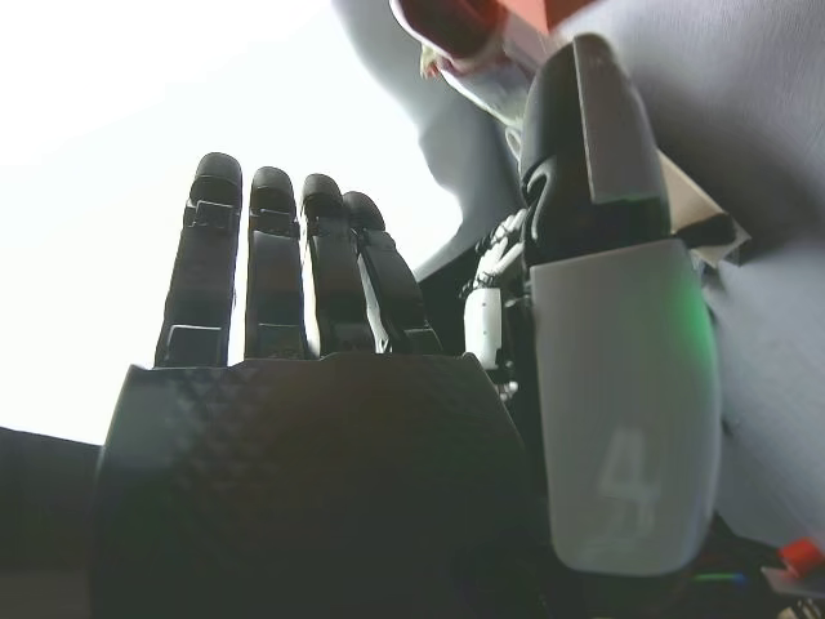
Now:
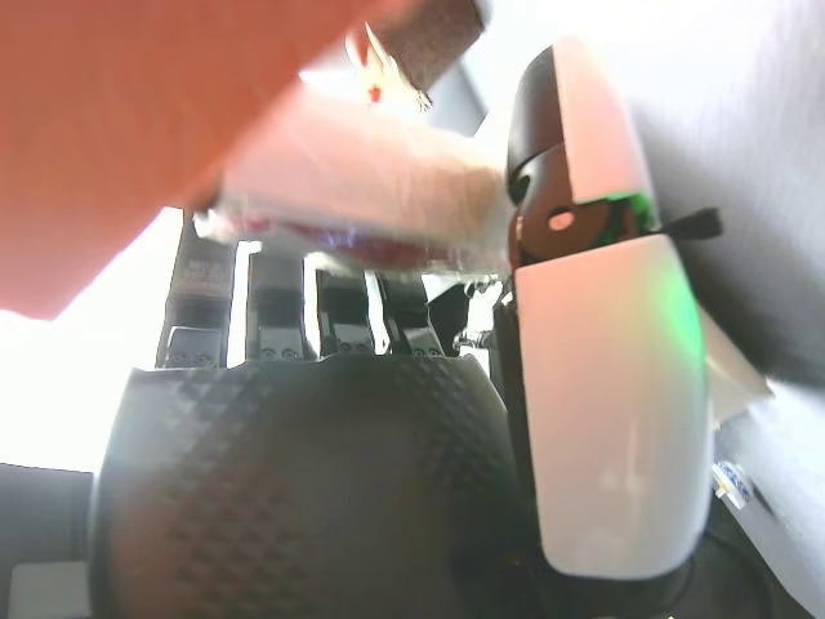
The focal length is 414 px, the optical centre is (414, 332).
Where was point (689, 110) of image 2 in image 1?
[706, 55]
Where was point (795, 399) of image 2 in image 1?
[762, 273]
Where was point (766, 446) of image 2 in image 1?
[731, 347]
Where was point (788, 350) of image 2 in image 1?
[759, 228]
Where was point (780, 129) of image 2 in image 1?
[767, 55]
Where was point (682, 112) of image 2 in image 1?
[700, 57]
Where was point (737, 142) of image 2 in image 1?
[738, 70]
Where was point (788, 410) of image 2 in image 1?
[755, 290]
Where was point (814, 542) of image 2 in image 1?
[765, 433]
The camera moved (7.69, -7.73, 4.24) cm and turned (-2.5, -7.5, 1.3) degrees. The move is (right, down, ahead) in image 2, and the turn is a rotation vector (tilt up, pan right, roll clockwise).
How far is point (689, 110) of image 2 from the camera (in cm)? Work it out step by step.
Same point in image 1: (706, 55)
Lens distortion: too large to triangulate
Depth ~ 11.7 cm
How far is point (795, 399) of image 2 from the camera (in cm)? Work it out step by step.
Same point in image 1: (762, 273)
Lens distortion: too large to triangulate
Depth ~ 16.1 cm
